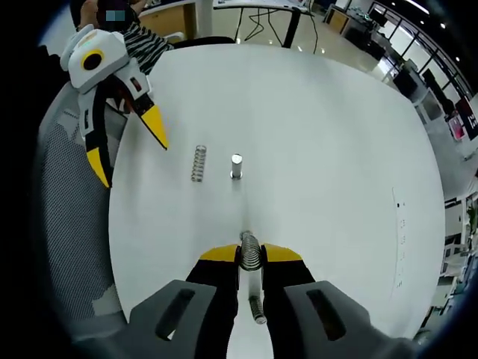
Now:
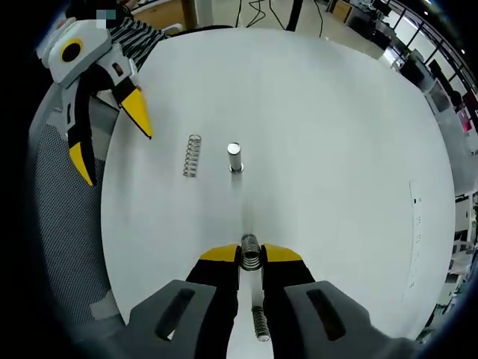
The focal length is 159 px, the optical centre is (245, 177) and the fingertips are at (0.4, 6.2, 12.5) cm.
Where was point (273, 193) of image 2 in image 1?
[267, 197]
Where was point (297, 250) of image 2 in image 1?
[296, 250]
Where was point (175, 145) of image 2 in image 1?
[183, 154]
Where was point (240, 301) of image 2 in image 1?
[239, 301]
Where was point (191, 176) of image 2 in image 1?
[198, 181]
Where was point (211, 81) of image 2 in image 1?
[214, 96]
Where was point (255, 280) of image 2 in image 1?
[254, 280]
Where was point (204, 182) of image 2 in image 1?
[208, 187]
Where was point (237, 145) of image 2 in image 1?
[239, 156]
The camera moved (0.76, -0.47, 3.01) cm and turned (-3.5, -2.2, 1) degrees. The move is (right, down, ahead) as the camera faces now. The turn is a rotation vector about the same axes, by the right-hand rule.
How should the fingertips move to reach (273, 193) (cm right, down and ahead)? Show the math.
Same point in image 1: (267, 197)
Lens distortion: small
Without the rotation = (267, 197) rotated by (3.5, 2.2, -1) degrees = (273, 187)
Disparity in y = 187 - 193 = -6 px, too small to triangulate
Depth by eye ≈ 18.1 cm
Right of the camera = (x - centre x) × depth / focal length = (273 - 245) × 18.1 / 159 = 3.2 cm
Down from the camera = (y - centre y) × depth / focal length = (193 - 177) × 18.1 / 159 = 1.8 cm
Offset = (right, down, depth) - fingertips = (3.2, 1.8, 18.1) - (0.4, 6.2, 12.5) = (2.8, -4.4, 5.6) cm
Between the fingers? no
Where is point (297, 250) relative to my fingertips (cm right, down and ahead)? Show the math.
Same point in image 1: (296, 250)
Lens distortion: too large to triangulate
Depth by eye ≈ 16.5 cm
Right of the camera ≈ 6.1 cm
Down from the camera ≈ 8.5 cm
Offset = (right, down, depth) - fingertips = (6.1, 8.5, 16.5) - (0.4, 6.2, 12.5) = (5.7, 2.3, 4.0) cm
Between the fingers? no
